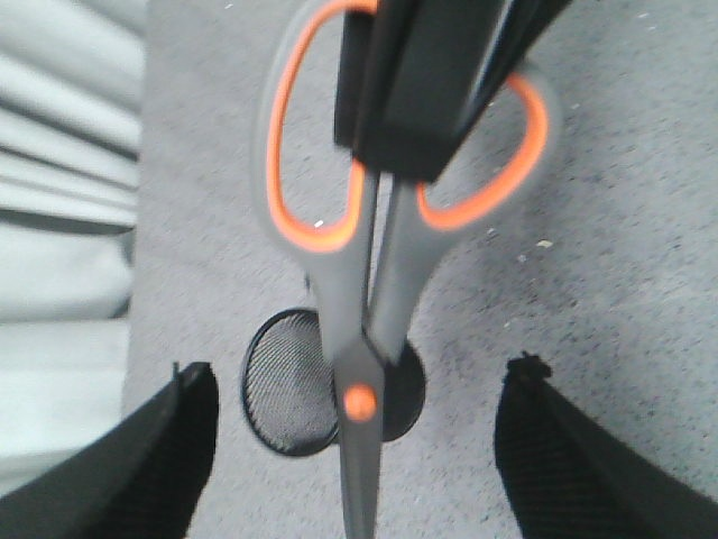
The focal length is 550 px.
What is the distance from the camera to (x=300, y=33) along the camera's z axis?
0.461 feet

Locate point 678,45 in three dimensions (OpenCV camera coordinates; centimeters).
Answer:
(19.8, -12.5, 34.7)

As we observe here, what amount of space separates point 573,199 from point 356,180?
0.861 feet

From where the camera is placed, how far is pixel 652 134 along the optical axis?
0.344 m

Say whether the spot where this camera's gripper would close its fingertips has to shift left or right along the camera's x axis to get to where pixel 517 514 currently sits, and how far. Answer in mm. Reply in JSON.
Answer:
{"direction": "right", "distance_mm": 30}

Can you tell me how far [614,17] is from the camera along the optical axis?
0.373 metres

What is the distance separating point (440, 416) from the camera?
1.225 ft

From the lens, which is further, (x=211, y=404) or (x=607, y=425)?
(x=607, y=425)

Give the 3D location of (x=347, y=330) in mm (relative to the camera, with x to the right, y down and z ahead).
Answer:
(-3, 23, 150)

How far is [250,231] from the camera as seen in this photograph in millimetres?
521

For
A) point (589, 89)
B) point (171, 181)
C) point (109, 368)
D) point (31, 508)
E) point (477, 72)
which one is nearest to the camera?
point (31, 508)

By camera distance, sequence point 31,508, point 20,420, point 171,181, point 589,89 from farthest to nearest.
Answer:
point 171,181 → point 20,420 → point 589,89 → point 31,508

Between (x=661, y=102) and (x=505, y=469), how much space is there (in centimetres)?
31.3

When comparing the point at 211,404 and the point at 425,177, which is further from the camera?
the point at 425,177

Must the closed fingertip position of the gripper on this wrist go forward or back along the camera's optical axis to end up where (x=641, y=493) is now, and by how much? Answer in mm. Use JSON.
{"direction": "back", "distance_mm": 45}

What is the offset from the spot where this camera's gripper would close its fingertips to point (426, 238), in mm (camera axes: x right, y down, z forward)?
(18, -35, 27)

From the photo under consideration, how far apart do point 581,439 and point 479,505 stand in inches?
11.67

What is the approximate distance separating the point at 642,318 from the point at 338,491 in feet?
0.781

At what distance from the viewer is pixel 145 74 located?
688mm

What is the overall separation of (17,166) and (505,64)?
21.72 inches

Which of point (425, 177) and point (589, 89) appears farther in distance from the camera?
point (589, 89)

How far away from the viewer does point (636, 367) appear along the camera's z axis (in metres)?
0.318

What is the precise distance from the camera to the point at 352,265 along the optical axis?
14.5 cm

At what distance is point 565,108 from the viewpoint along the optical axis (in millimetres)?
378

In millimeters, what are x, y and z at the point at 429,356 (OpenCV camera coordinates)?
(49, 77, 388)

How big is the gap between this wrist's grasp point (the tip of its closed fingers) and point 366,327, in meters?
0.037

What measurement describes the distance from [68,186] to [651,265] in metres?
0.540
